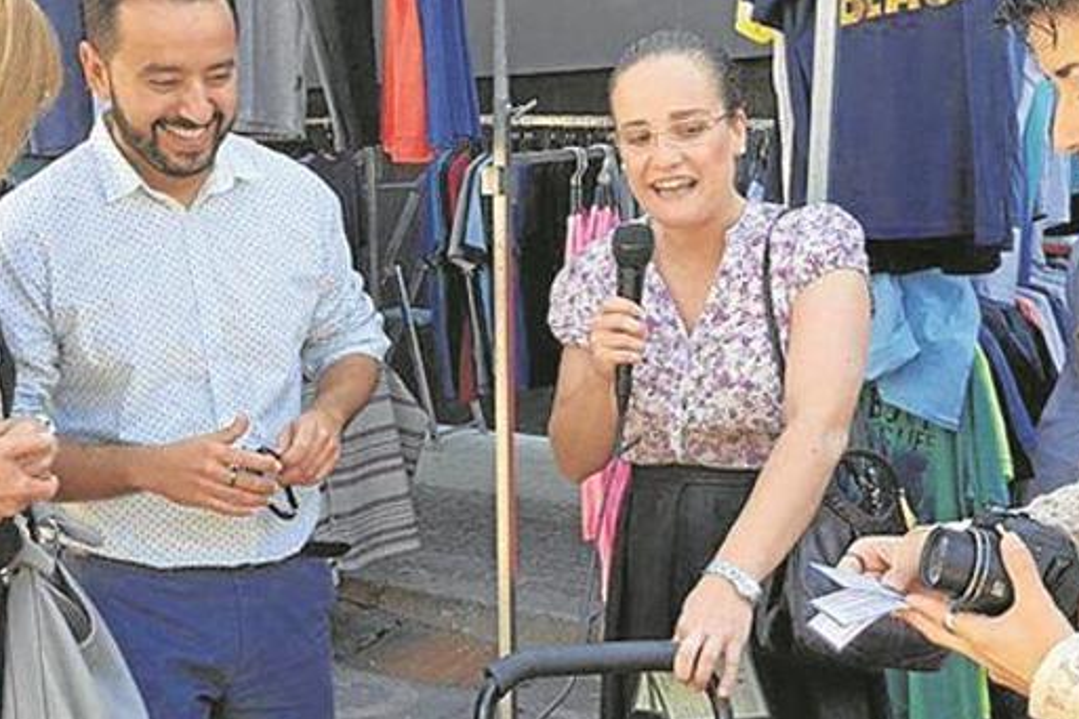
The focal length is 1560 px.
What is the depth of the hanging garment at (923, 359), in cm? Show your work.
Opposite edges: (933, 269), (934, 424)
Physical size ≈ 30.3 cm
Size in the image = √((934 - 933)² + (424 - 269)²) = 155 px
Depth = focal length × physical size / size in the image = 1560 × 30.3 / 155 = 305.0 cm
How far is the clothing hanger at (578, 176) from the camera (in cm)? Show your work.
Opposite edges: (578, 147), (579, 211)
Physical size ≈ 21.8 cm
Size in the image = √((579 - 578)² + (211 - 147)²) = 64 px
Depth = focal length × physical size / size in the image = 1560 × 21.8 / 64 = 531.4 cm
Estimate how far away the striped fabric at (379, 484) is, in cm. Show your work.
Opposite edges: (389, 368), (342, 576)
Physical size ≈ 37.9 cm
Size in the image = √((389 - 342)² + (576 - 368)²) = 213 px
Depth = focal length × physical size / size in the image = 1560 × 37.9 / 213 = 277.6 cm
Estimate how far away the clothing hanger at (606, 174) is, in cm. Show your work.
Opposite edges: (607, 146), (608, 207)
Physical size ≈ 19.4 cm
Size in the image = √((608 - 607)² + (207 - 146)²) = 61 px
Depth = focal length × physical size / size in the image = 1560 × 19.4 / 61 = 496.1 cm
